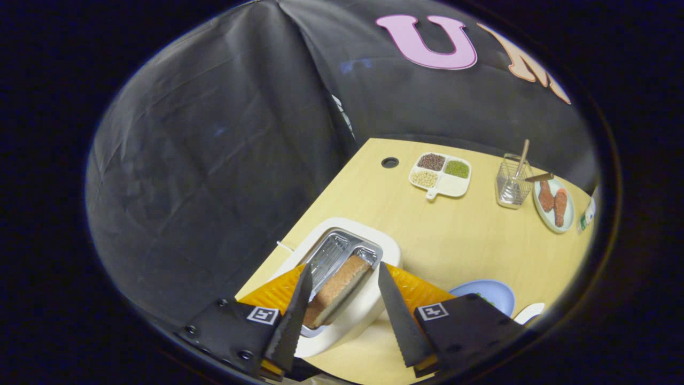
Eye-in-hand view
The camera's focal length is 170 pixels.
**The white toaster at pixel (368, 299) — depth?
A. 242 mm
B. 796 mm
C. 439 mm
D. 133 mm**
D. 133 mm

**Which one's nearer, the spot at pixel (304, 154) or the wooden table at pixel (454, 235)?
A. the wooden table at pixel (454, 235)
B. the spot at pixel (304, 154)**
A. the wooden table at pixel (454, 235)

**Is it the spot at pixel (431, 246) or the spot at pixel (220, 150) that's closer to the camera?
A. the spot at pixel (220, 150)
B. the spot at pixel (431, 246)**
B. the spot at pixel (431, 246)

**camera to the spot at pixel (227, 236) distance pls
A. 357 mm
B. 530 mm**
B. 530 mm

